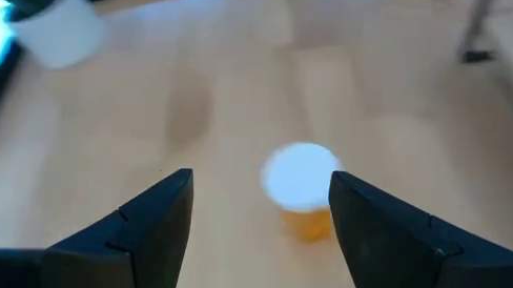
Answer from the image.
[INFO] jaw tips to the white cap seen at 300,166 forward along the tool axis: 8.5 cm
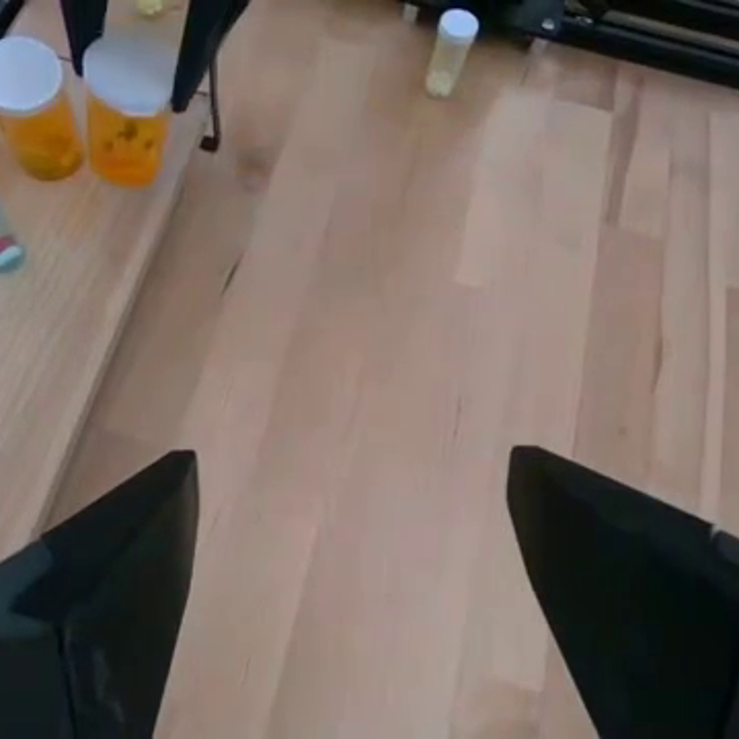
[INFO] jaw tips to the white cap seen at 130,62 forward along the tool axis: 25.2 cm
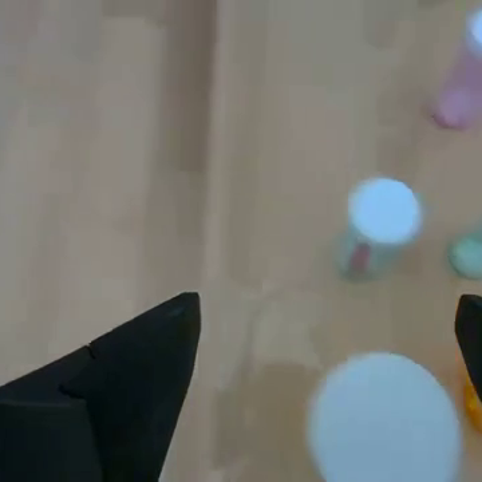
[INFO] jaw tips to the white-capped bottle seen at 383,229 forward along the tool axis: 5.5 cm
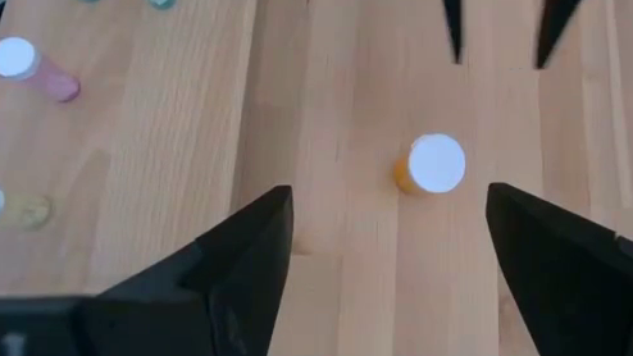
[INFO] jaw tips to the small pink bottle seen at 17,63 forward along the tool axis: 16.2 cm
